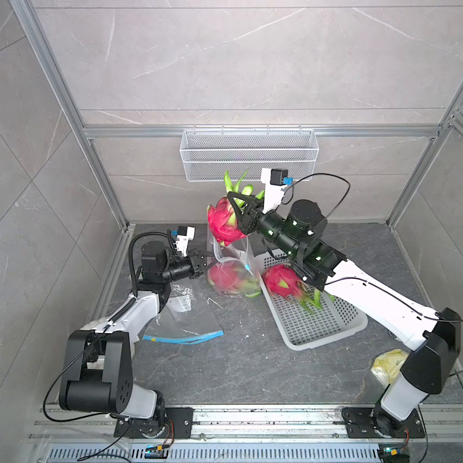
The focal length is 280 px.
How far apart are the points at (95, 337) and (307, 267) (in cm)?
39.7
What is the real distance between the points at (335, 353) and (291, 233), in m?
0.524
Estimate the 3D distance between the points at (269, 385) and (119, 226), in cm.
90.8
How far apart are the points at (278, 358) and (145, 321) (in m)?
0.459
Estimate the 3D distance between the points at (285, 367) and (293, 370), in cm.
2.4
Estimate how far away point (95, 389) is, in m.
0.438
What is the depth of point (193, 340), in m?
0.867
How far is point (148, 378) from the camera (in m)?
0.828
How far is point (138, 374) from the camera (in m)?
0.837
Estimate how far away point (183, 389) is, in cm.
80.9
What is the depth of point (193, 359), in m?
0.864
